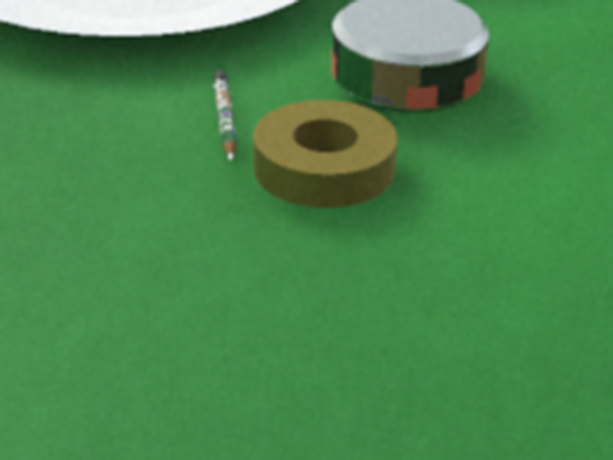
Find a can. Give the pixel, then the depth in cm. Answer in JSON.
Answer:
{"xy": [410, 52], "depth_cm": 69.8}

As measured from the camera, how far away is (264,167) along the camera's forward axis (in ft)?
2.12

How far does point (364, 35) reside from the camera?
28.04 inches

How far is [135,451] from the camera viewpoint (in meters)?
0.51

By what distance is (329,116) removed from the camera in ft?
2.21
